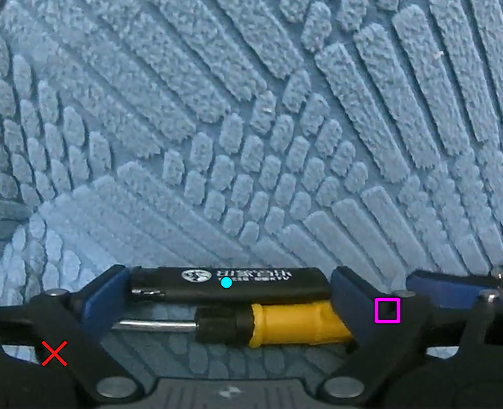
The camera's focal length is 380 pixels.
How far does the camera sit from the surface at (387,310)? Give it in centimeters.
10.5
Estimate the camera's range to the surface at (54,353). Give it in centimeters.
7.0
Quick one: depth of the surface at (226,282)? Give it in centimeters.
14.4
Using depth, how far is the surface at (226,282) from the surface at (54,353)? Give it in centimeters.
8.1
